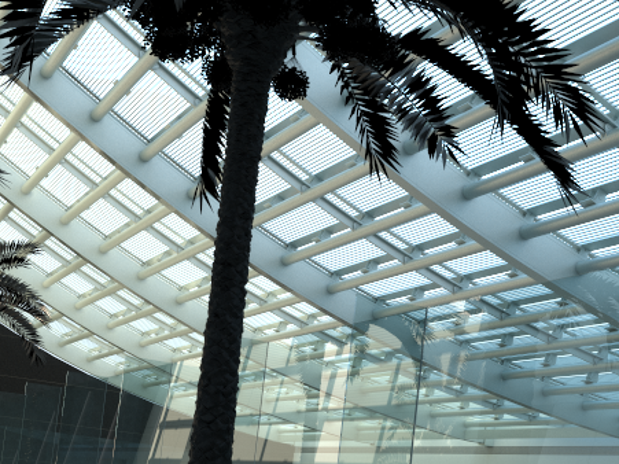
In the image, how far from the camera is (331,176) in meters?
17.6

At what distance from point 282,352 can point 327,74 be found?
17.9ft

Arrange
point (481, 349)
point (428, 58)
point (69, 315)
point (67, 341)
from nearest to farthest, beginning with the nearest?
point (481, 349) < point (428, 58) < point (69, 315) < point (67, 341)

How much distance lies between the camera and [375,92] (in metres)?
9.75

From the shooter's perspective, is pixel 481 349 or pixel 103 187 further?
pixel 103 187

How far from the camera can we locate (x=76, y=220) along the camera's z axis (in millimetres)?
25613

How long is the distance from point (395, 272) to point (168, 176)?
419cm

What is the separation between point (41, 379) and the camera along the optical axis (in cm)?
3730

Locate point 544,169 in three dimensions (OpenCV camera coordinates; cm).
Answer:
(264, -69, 1358)

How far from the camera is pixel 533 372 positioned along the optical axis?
6451 millimetres

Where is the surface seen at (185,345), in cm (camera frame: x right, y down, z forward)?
(-322, 297, 3151)

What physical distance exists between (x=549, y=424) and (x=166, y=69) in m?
11.9

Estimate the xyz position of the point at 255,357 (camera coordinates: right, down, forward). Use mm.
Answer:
(-459, 1073, 10262)

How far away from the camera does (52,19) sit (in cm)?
938

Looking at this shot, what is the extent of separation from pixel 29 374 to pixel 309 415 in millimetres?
29414

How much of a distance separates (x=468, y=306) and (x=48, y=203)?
19.3m

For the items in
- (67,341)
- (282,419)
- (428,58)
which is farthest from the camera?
(67,341)

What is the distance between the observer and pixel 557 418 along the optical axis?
6.15 metres

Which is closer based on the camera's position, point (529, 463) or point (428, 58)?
point (529, 463)

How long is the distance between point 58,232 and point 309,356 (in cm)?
1683

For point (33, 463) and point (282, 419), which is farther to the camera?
point (33, 463)

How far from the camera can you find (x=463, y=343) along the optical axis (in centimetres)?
723

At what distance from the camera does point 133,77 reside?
57.6ft
